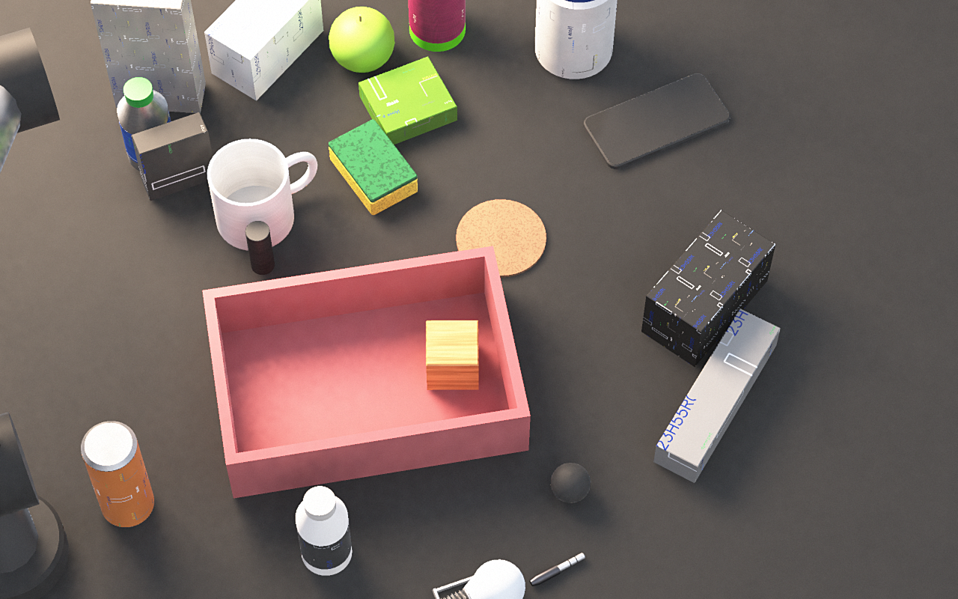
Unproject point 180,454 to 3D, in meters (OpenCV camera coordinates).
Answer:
(-0.301, 0.157, 2.155)

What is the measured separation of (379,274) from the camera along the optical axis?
2181 millimetres

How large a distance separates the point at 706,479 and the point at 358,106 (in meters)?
0.584

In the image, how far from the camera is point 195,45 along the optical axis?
7.586 feet

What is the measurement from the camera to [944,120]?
7.772ft

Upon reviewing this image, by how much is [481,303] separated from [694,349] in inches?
9.12

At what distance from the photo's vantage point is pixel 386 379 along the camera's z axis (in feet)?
7.206

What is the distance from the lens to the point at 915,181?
232.7 centimetres

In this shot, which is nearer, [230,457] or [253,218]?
[230,457]

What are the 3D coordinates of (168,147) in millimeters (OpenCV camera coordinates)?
(-327, -159, 2246)

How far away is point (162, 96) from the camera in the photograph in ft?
7.467

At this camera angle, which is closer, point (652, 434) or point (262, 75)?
point (652, 434)

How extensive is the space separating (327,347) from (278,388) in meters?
0.069

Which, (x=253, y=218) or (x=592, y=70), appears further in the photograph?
(x=592, y=70)

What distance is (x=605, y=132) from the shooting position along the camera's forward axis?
2.349 metres

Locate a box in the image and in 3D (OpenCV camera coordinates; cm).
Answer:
[707, 287], at (23.2, -1.2, 217.0)

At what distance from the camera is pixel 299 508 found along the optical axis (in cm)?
203.2

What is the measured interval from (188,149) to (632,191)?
0.479m
